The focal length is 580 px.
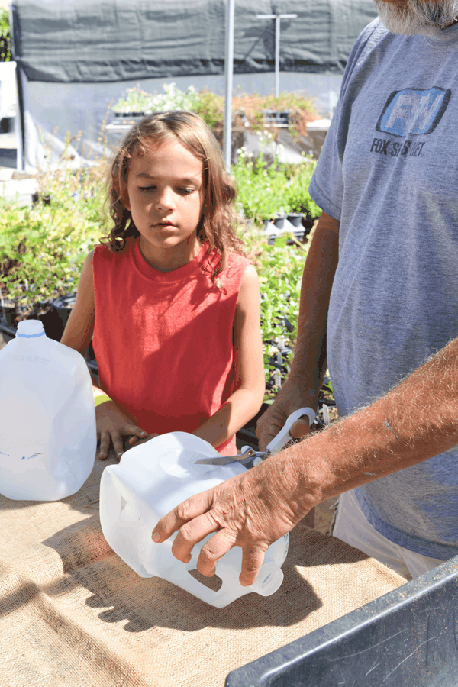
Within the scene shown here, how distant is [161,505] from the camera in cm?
89

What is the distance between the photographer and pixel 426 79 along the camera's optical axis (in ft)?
3.89

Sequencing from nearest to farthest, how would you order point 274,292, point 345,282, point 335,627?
point 335,627
point 345,282
point 274,292

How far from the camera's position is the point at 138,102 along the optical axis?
9.62 metres

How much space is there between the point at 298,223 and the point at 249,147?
3.25 metres

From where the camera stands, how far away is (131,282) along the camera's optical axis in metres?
1.72

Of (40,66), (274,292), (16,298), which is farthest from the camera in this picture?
(40,66)

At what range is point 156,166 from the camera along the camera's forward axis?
1563mm

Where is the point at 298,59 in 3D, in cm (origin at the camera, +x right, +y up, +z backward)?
(127, 515, -1043)

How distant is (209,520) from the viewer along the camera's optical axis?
32.4 inches

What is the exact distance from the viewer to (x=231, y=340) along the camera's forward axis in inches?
67.9

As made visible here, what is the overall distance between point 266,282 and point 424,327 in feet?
6.75

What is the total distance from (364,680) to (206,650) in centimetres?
27

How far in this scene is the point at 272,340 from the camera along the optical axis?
3.05 metres

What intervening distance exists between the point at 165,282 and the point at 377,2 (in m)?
0.89

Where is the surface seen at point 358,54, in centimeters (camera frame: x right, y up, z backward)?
(32, 71, -141)

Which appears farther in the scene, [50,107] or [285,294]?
[50,107]

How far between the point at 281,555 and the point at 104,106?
34.1 feet

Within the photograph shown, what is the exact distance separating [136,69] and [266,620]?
10.7 m

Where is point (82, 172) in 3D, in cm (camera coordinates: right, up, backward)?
(-146, 171, -573)

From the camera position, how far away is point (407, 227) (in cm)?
114

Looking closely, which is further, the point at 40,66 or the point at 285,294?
the point at 40,66

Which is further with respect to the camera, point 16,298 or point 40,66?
point 40,66
